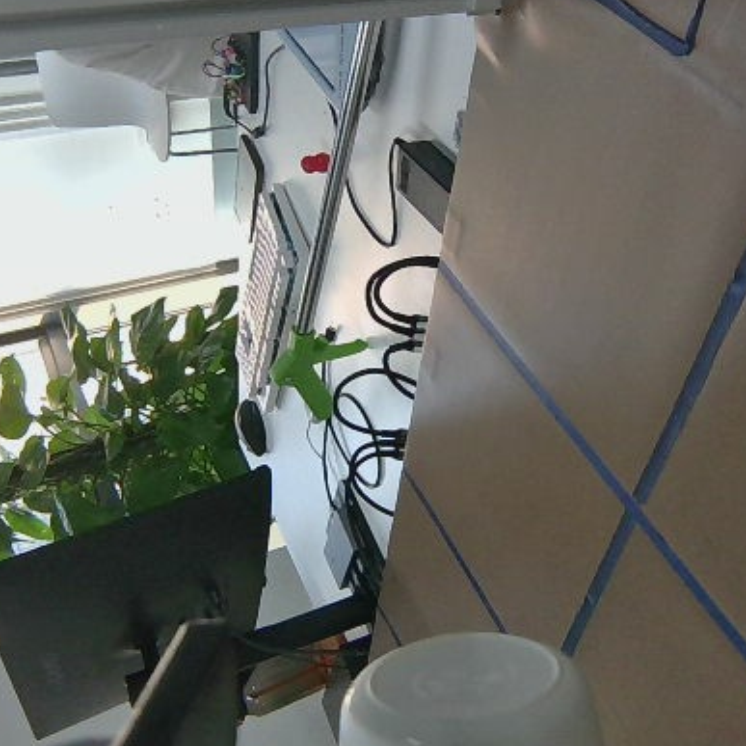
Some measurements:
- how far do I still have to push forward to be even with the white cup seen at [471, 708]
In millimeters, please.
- 29mm.
